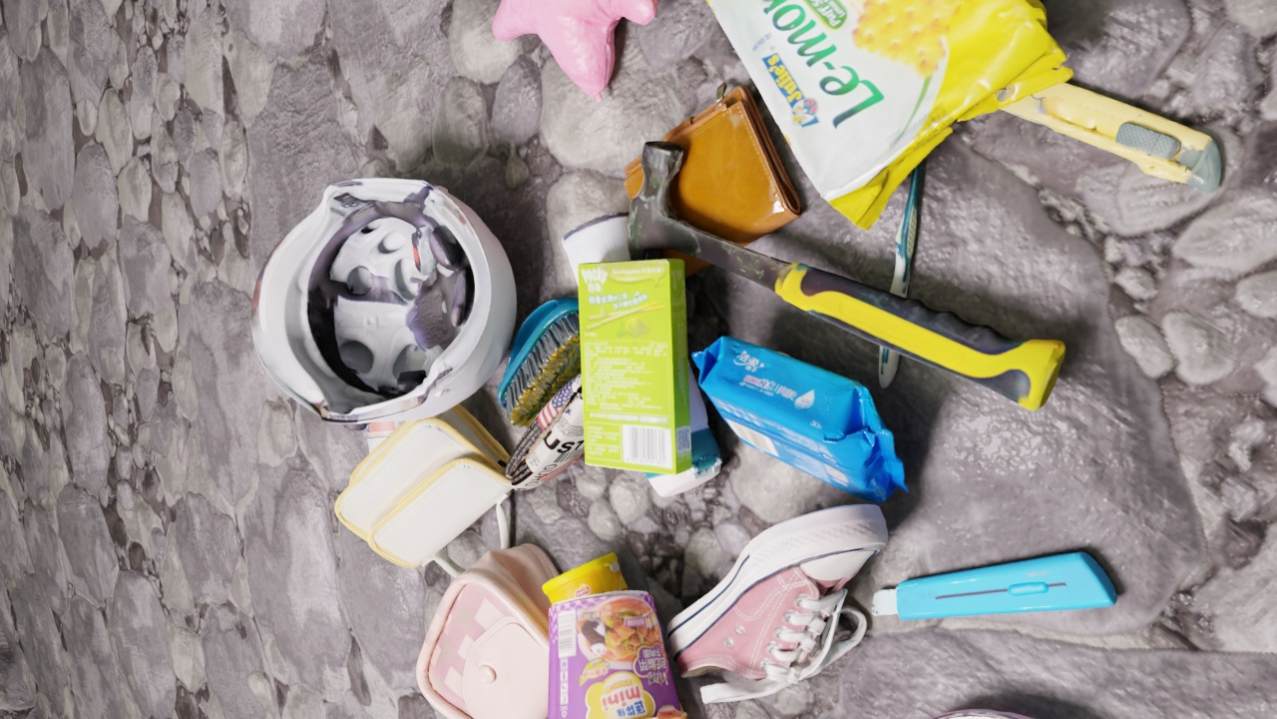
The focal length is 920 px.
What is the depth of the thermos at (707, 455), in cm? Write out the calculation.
Edges: (593, 219), (691, 490)
Actual span across the view ≈ 23.2 cm
Span in the image = sqrt((691 - 593)^2 + (490 - 219)^2) = 288 px
Distance from the camera = focal length * actual span / span in the image = 920 * 23.2 / 288 = 74.1 cm
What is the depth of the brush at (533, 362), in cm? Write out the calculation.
Edges: (574, 297), (516, 426)
Actual span across the view ≈ 12.7 cm
Span in the image = sqrt((574 - 516)^2 + (426 - 297)^2) = 141 px
Distance from the camera = focal length * actual span / span in the image = 920 * 12.7 / 141 = 82.9 cm
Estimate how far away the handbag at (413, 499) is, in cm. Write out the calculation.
Edges: (343, 489), (513, 489)
Actual span across the view ≈ 16.9 cm
Span in the image = 513 - 343 = 170 px
Distance from the camera = focal length * actual span / span in the image = 920 * 16.9 / 170 = 91.5 cm
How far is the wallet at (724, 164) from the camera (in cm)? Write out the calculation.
Edges: (699, 112), (759, 238)
Actual span across the view ≈ 10.6 cm
Span in the image = sqrt((759 - 699)^2 + (238 - 112)^2) = 140 px
Distance from the camera = focal length * actual span / span in the image = 920 * 10.6 / 140 = 69.7 cm
